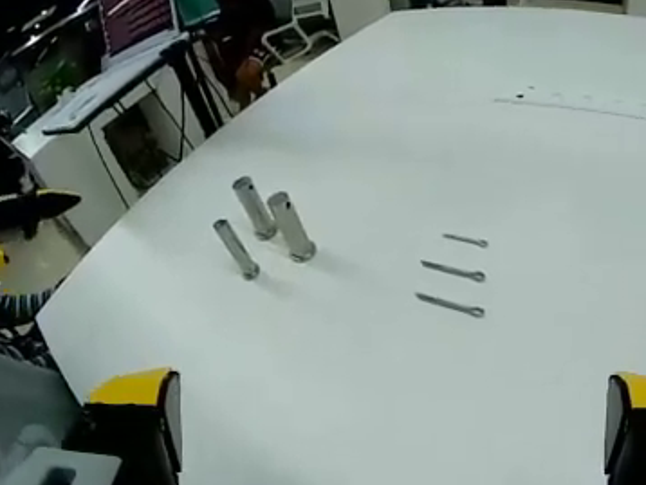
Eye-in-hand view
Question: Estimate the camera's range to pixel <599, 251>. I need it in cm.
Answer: 24.3

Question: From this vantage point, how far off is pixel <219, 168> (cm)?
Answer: 53.8

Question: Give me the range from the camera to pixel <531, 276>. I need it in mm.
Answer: 254

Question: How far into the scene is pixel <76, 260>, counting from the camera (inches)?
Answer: 83.2

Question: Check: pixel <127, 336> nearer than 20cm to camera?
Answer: no

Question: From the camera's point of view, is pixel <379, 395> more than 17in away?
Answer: no

